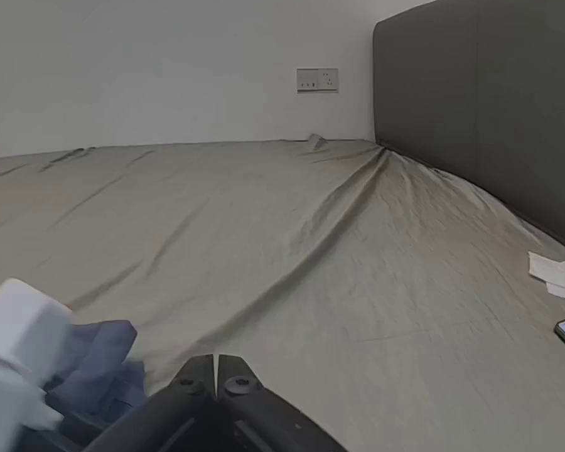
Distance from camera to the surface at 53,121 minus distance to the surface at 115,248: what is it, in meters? 0.745 metres
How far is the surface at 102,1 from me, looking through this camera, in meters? 1.132 metres
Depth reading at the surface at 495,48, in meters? 0.638 metres
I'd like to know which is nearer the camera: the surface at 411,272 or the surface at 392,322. the surface at 392,322
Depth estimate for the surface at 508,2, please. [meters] 0.555 metres
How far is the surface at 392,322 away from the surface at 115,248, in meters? 0.437 metres
